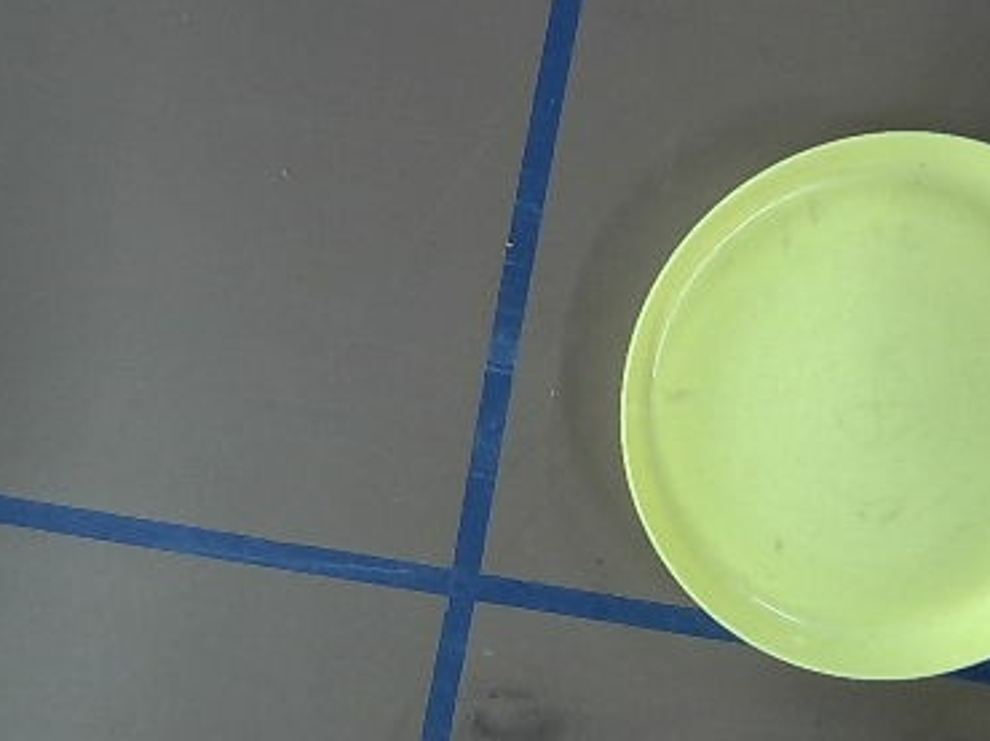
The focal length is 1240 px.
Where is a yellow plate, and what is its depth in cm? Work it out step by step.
Position in the image: (895, 370)
Edges: (893, 132), (893, 675)
Span in pixels = 675 - 132 = 543 px
True span ≈ 18.3 cm
Distance = focal length · true span / span in pixels = 1240 · 18.3 / 543 = 41.8 cm
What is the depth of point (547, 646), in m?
0.43
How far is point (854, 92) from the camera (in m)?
0.41
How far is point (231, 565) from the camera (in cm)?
42.8
